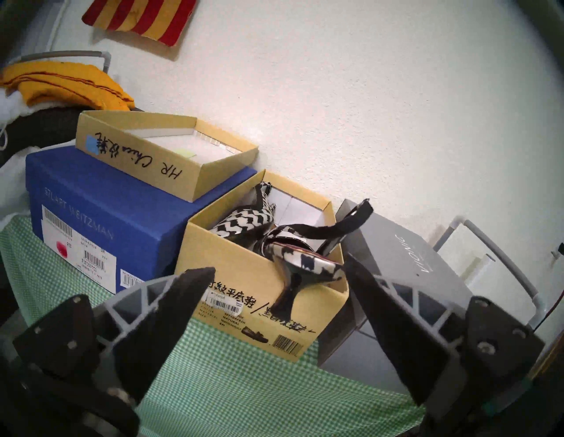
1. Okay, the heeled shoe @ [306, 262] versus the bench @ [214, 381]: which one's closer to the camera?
The heeled shoe
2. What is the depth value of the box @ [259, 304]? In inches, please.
7.3 inches
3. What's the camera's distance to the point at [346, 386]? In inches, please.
8.2 inches
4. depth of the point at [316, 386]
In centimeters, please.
21.3 centimeters
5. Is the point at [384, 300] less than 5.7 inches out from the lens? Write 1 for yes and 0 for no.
1
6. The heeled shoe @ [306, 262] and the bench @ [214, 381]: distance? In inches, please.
8.6 inches
